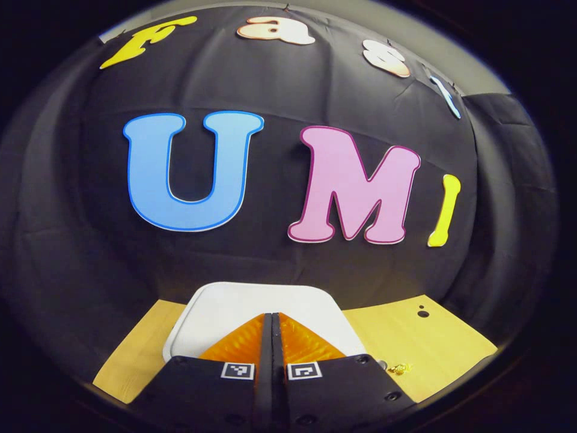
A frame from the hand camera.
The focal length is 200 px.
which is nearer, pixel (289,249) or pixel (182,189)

Pixel (182,189)

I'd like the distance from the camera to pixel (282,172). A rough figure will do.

421 millimeters

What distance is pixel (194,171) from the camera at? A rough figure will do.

376 millimeters

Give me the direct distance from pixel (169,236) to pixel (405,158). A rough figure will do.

667 millimeters

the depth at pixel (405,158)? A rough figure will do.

441 millimeters

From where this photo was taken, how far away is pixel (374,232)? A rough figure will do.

498 millimeters

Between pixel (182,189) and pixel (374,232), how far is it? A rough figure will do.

508 millimeters

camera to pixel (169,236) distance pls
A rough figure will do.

411 millimeters

